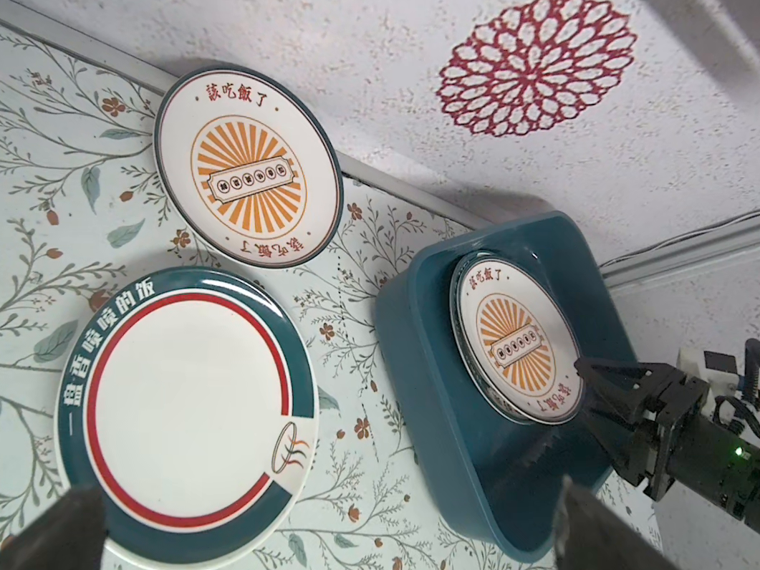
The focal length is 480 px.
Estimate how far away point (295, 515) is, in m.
0.352
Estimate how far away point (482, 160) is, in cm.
57.0
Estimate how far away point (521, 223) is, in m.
0.524
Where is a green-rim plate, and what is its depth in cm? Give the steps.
Position in the image: (188, 417)
Opposite edges: (113, 297), (267, 537)
Span in the image = √((267 − 113)² + (537 − 297)²) = 285 px
True span ≈ 18.0 cm
Depth = focal length × true span / span in the image = 480 × 18.0 / 285 = 30.3 cm
